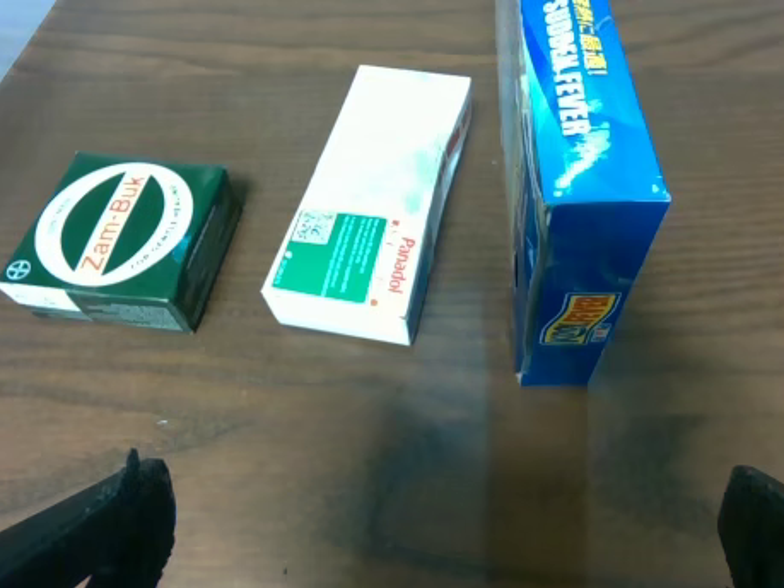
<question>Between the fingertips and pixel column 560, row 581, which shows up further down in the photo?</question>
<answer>pixel column 560, row 581</answer>
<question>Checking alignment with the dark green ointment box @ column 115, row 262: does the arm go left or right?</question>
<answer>left</answer>
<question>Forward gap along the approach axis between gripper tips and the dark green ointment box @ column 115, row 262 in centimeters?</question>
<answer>10.8</answer>
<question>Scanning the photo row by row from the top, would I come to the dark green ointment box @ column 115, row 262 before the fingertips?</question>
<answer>yes</answer>
